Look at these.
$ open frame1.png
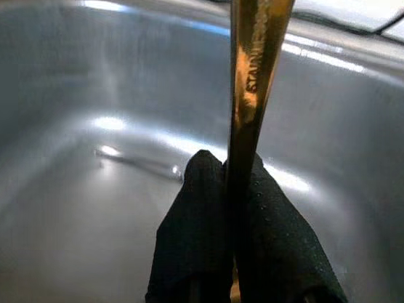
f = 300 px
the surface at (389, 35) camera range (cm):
36.2
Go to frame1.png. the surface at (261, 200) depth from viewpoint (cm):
6.9
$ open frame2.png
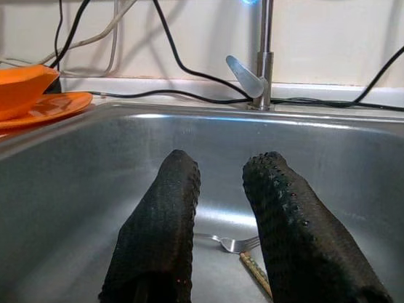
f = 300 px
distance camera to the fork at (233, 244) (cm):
43.1
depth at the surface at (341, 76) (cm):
48.3
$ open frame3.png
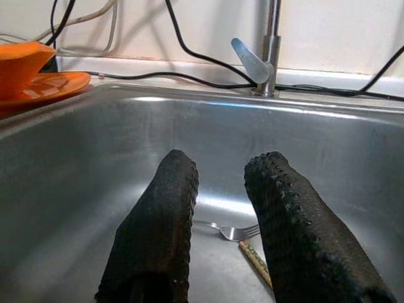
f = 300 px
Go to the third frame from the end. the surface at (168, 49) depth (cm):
34.1
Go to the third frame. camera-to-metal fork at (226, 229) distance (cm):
42.9
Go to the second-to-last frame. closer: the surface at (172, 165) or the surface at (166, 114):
surface at (172, 165)
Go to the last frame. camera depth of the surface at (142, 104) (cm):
43.9
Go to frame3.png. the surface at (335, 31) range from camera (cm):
45.2
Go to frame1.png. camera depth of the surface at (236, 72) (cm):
5.7
